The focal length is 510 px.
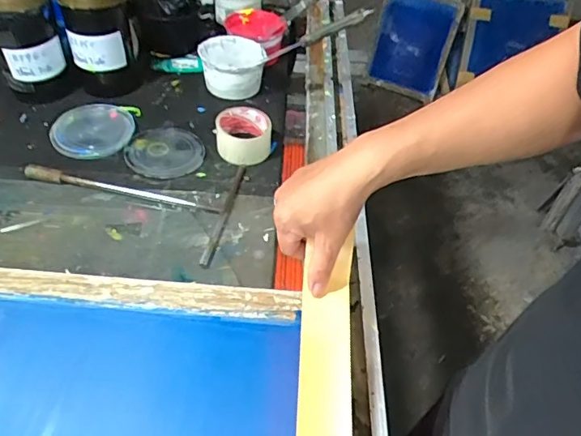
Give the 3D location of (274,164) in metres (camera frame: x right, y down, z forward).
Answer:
(-0.024, -0.080, 0.764)

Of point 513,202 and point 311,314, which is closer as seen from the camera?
point 311,314

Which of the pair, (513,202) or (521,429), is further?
(513,202)

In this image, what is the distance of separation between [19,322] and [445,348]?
1.282 m

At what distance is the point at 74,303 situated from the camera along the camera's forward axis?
52.0 cm

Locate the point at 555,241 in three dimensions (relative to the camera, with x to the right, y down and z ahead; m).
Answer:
(0.994, 0.090, 1.859)

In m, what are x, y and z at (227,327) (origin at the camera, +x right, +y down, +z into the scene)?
(-0.064, 0.112, 0.519)

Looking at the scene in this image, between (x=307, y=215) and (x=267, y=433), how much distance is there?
0.197 meters

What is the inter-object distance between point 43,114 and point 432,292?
1280 millimetres

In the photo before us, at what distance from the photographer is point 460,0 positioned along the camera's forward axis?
219.6 centimetres

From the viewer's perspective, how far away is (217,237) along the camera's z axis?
2.185 feet

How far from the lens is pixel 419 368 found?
4.730ft

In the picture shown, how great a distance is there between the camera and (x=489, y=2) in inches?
87.28

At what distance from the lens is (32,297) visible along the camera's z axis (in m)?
0.522

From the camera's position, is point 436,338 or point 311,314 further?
point 436,338

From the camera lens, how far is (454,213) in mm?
1880

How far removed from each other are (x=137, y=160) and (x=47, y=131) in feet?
0.508

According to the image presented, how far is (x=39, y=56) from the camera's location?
78.9 cm

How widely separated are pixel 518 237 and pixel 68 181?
1.648 metres

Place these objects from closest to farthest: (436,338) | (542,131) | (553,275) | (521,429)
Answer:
(521,429) → (542,131) → (436,338) → (553,275)

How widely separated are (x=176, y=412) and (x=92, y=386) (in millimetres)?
79

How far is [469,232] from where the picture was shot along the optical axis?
6.095ft

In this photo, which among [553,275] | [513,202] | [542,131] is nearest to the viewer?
[542,131]
